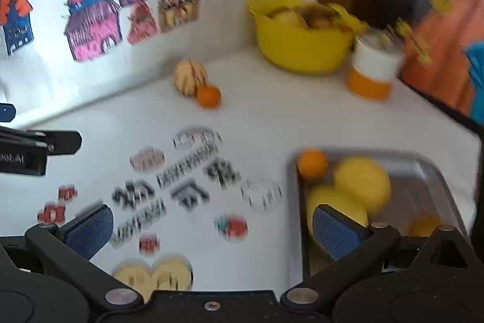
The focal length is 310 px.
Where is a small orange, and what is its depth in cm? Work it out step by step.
Position in the image: (208, 96)
Edge pixels: (196, 97), (221, 97)
Size in the image = 221 - 196 = 25 px
Actual size: about 3.5 cm
Distance from the camera = focal length * actual size / size in the image = 310 * 3.5 / 25 = 43.4 cm
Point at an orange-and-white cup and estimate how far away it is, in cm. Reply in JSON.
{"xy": [378, 62], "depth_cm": 42.2}
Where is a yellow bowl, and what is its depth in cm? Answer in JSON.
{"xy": [297, 49], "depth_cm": 47.5}
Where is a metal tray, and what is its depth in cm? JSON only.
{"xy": [421, 191], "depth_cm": 30.5}
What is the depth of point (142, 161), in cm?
34.6
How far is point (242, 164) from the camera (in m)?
0.351
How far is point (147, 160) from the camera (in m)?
0.349
